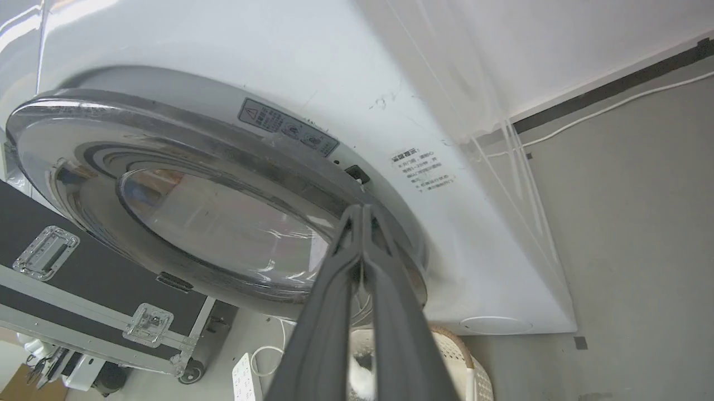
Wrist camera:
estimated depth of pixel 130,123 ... 15 cm.
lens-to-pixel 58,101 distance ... 16 cm.
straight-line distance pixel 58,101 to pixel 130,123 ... 6 cm.
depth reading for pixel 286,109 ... 18 cm.
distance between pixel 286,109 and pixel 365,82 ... 6 cm.
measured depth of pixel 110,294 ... 88 cm.
